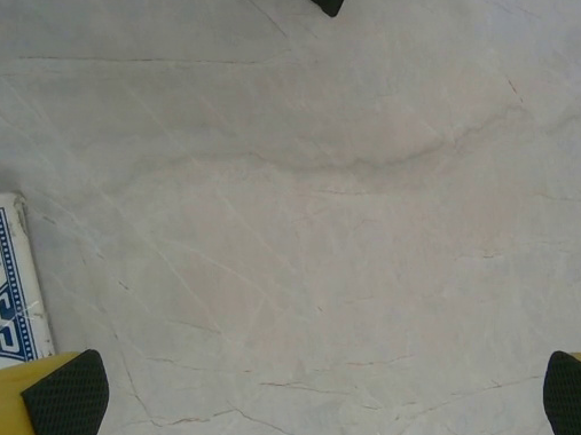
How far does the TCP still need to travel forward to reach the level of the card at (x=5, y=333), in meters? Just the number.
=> 0.052
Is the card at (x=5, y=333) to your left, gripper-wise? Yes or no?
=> yes
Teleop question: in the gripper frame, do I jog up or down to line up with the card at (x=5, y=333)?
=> down
